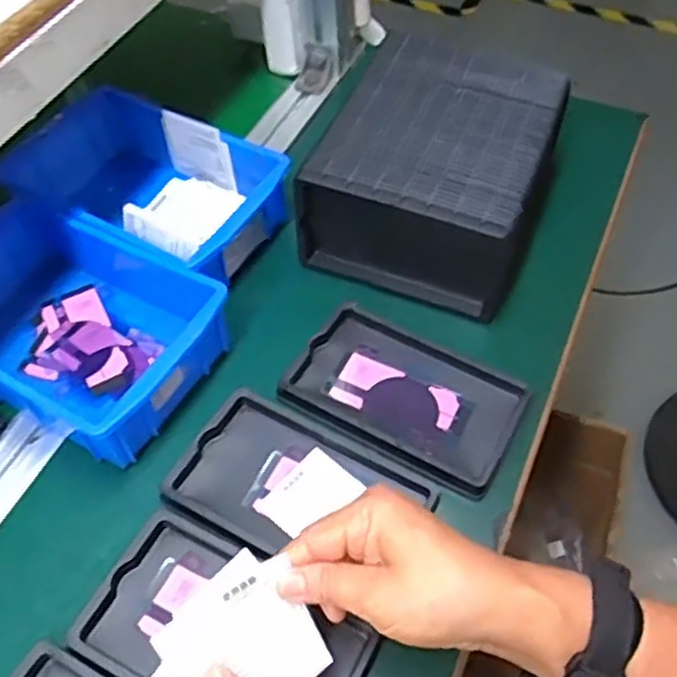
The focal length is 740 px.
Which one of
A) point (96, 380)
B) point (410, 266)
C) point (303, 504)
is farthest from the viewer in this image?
point (410, 266)

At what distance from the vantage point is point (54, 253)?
600 mm

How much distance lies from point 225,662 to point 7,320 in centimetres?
32.7

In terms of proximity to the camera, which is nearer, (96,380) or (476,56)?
(96,380)

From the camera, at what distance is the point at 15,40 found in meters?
0.414

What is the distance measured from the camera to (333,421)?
517 mm

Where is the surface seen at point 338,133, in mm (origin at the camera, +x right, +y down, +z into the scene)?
(0, -153, 553)

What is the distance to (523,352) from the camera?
549mm

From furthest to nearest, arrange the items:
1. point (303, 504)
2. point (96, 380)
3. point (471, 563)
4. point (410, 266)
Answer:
point (410, 266) → point (96, 380) → point (303, 504) → point (471, 563)

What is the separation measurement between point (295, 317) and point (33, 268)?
209 mm

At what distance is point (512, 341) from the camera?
0.557m

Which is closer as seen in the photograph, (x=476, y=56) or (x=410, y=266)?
(x=410, y=266)

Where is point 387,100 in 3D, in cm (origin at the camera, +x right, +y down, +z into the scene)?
(3.8, -18.4, 57.2)

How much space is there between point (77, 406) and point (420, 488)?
240 millimetres

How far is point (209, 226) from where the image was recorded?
2.010ft

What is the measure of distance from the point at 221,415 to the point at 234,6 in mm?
439

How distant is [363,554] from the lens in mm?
368

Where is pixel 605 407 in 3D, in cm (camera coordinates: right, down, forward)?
(48.4, 12.5, 132.4)

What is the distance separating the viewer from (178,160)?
2.125 feet

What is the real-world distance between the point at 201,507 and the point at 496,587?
0.204m

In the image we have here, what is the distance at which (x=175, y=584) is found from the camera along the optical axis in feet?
1.490

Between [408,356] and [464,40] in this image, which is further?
[464,40]

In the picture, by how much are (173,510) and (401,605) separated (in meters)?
0.185
